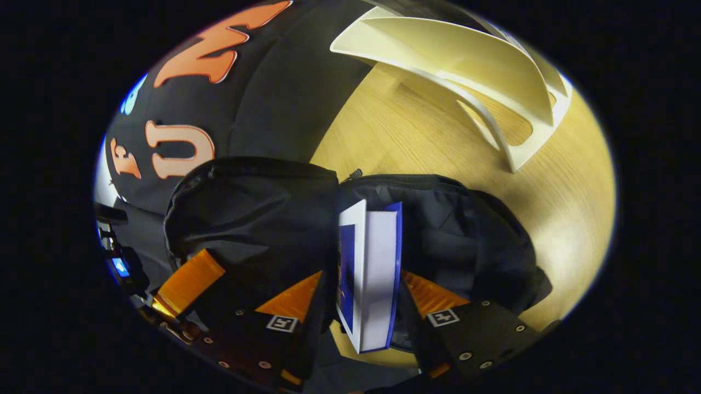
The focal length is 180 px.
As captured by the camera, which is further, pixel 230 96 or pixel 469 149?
pixel 230 96

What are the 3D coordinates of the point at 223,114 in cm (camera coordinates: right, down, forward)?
(-37.7, -29.1, 35.0)

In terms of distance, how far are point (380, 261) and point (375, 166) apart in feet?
0.805

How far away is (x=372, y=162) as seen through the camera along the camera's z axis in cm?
32.9

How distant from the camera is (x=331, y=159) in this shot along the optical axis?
0.499 metres

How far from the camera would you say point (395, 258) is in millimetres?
106

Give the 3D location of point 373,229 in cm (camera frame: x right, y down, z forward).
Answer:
(1.3, 1.9, 10.8)

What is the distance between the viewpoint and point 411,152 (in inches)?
9.76

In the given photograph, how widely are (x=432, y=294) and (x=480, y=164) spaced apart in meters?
0.161

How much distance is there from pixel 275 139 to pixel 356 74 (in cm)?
35.9

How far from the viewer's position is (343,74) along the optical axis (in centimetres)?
39.0

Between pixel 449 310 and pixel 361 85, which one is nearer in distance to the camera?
pixel 449 310

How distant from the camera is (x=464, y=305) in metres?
0.066

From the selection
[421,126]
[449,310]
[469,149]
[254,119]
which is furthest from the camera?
[254,119]

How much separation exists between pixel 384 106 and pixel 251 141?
437 millimetres

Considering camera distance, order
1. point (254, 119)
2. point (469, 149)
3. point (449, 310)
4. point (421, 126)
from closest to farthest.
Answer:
point (449, 310) < point (469, 149) < point (421, 126) < point (254, 119)

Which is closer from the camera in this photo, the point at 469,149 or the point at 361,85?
the point at 469,149

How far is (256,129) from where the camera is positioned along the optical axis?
0.458 m

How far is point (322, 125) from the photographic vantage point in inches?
21.33

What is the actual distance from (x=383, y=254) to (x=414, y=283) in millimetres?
39

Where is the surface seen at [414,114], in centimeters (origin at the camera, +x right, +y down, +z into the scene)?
(10.2, -16.1, 24.2)

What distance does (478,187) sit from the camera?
157 mm

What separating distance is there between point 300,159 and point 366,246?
24.58 inches
